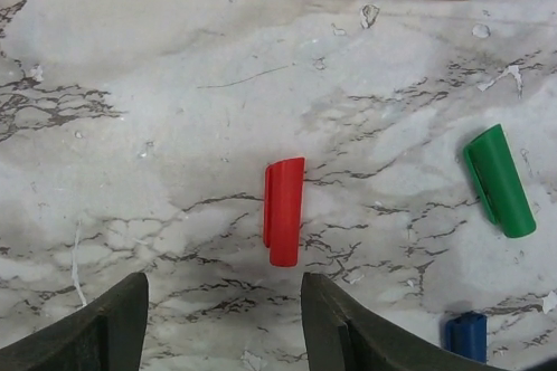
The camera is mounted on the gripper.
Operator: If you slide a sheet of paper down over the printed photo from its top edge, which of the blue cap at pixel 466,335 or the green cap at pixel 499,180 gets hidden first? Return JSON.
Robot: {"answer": "the green cap"}
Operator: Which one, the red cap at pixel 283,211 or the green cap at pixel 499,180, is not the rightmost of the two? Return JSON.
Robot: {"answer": "the red cap"}
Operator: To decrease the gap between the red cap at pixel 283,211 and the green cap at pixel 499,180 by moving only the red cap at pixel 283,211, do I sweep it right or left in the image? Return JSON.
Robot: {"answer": "right"}
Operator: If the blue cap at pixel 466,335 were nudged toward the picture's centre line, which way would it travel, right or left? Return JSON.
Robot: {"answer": "left"}
